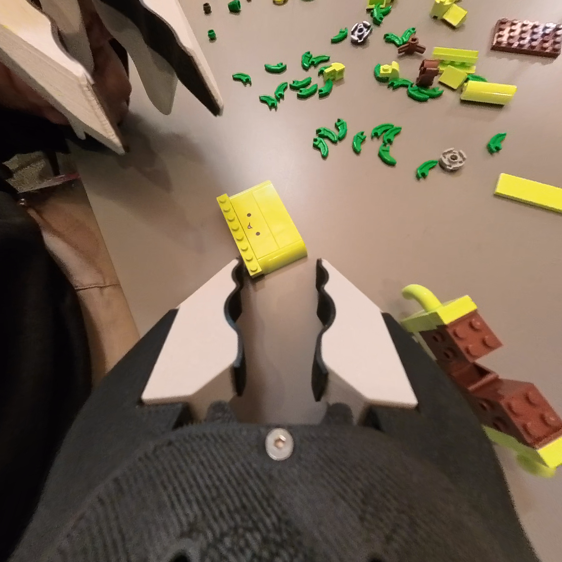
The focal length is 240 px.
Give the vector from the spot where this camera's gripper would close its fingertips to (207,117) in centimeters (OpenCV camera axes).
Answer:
(-6.3, -12.5, 4.8)

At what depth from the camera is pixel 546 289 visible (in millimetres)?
140

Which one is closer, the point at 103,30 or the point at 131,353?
the point at 131,353

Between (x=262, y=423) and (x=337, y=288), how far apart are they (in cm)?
9.0

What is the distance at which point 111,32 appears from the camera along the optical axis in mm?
134

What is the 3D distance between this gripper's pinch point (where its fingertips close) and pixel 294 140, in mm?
103

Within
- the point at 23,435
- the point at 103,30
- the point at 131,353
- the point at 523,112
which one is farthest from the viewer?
the point at 523,112

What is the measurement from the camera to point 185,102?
208 mm

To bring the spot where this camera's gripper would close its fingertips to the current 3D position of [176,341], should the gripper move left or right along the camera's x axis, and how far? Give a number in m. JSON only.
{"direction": "left", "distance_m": 0.035}

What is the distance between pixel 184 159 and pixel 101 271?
122mm

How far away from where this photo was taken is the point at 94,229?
22.1 centimetres

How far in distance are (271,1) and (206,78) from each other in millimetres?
222

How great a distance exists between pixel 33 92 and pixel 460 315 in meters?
0.28

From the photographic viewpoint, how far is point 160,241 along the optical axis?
0.17 metres

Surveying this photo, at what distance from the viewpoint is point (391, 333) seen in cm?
8.2

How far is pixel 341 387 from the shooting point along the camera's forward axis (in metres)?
0.07

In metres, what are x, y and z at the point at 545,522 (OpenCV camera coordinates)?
(0.125, 0.114, 0.111)

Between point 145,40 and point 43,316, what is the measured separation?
0.17m

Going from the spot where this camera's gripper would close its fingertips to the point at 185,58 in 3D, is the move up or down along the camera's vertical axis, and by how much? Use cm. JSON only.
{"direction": "up", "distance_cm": 9.0}

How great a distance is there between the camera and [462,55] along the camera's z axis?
0.18 m

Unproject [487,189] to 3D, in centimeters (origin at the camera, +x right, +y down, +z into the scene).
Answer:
(14.1, -6.2, 16.1)

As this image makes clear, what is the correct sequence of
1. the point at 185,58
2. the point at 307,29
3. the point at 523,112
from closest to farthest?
the point at 185,58 < the point at 523,112 < the point at 307,29

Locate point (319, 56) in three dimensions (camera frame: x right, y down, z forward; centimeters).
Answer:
(3.3, -19.5, 20.5)

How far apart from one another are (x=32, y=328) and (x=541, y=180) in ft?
1.14

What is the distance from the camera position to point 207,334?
0.08m

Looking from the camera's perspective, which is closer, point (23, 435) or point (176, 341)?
point (176, 341)
